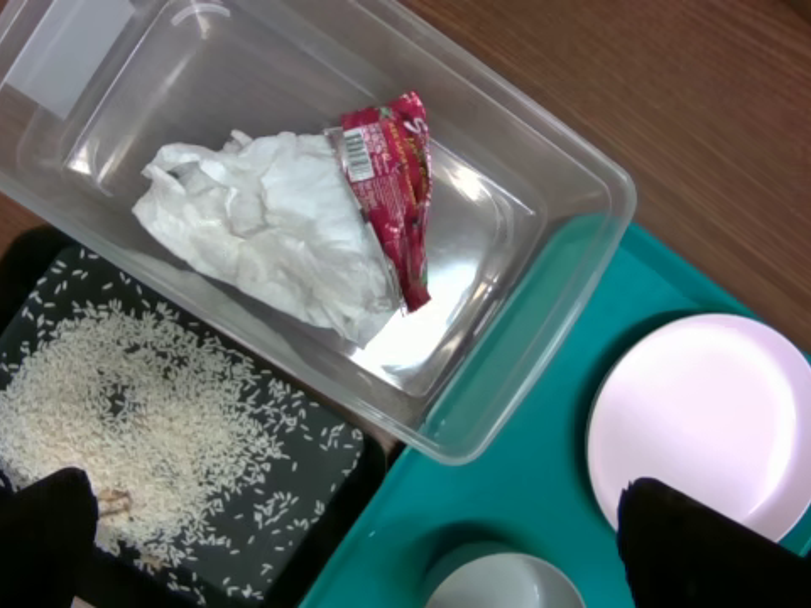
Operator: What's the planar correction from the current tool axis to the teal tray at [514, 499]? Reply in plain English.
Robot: The in-plane displacement from the gripper axis to the teal tray at [514, 499] amounts to 11.3 cm to the right and 23.2 cm down.
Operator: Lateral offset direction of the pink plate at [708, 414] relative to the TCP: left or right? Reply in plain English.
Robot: Aligning the TCP with the pink plate requires a shift to the right.
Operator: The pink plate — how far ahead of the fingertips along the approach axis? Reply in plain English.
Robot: Along where the gripper points, the separation between its tips and the pink plate is 26.2 cm.
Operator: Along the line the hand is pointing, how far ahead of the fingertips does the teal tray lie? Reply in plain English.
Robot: Moving straight along its axis, the tool tip reaches the level of the teal tray after 22.8 cm.
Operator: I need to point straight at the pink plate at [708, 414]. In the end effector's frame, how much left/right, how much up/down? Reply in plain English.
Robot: The sideways and vertical offset from the gripper's axis to the pink plate at [708, 414] is 26.1 cm to the right and 18.1 cm down.
